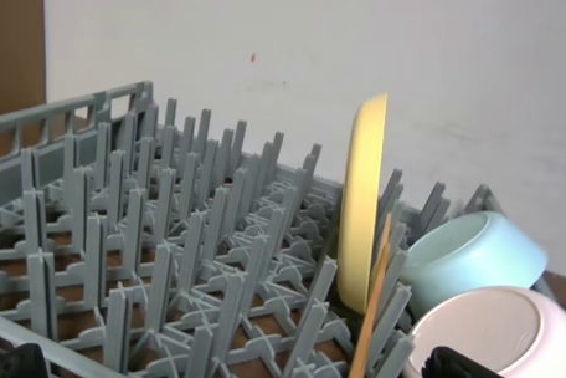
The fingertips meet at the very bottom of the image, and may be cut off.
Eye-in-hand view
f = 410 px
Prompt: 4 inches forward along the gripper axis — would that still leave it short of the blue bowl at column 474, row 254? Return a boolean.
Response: true

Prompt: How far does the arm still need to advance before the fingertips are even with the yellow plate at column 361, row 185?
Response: 6.7 inches

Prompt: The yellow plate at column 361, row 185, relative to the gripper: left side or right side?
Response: right

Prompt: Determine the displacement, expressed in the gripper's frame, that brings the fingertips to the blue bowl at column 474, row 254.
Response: right: 7.1 inches / down: 3.2 inches / forward: 7.6 inches

